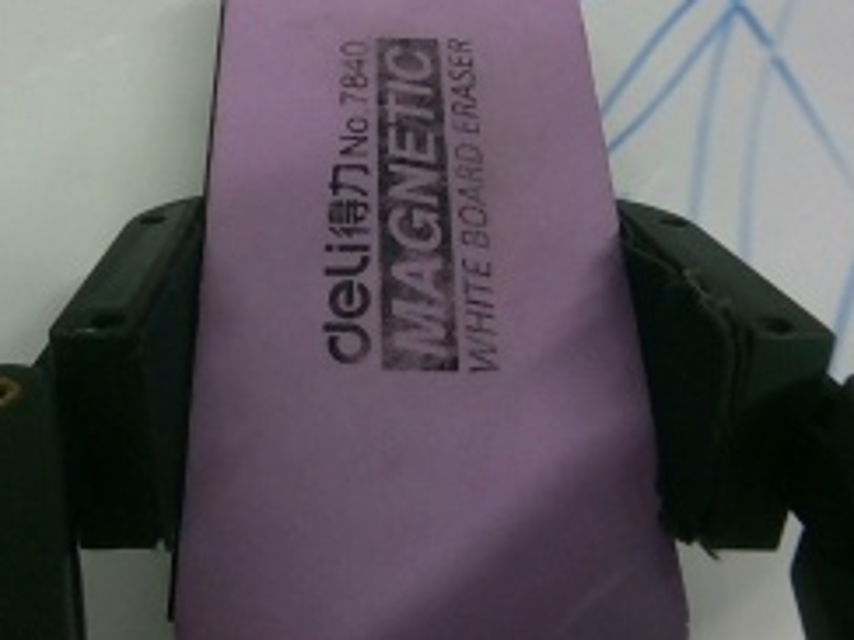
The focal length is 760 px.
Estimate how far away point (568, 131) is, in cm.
9.2
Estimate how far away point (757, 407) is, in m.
0.067
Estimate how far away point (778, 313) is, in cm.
6.9
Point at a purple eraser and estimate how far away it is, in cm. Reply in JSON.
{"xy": [421, 501], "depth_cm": 7.4}
